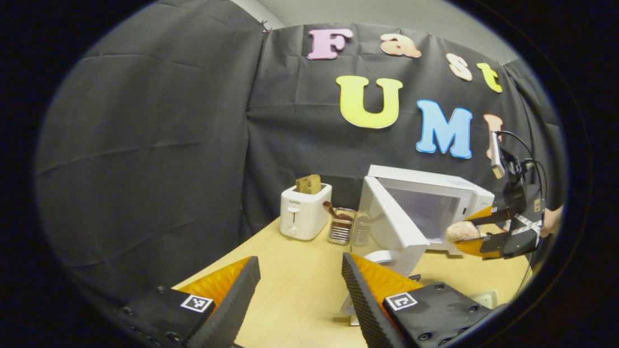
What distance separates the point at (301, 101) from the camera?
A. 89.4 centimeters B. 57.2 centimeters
A.
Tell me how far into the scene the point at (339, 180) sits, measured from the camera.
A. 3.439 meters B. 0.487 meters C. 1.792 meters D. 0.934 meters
D.
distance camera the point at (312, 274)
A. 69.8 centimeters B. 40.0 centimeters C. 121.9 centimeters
B.
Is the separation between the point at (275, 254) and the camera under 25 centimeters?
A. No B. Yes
A.
